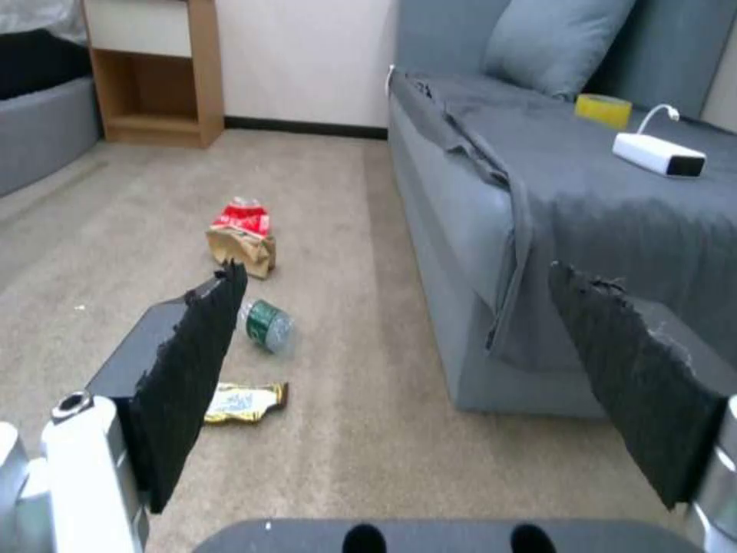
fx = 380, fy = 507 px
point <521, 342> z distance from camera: 0.494 meters
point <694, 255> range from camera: 0.481 meters
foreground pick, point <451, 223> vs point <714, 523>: point <714, 523>
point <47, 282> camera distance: 0.809 meters
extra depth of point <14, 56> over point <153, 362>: 1.080 meters
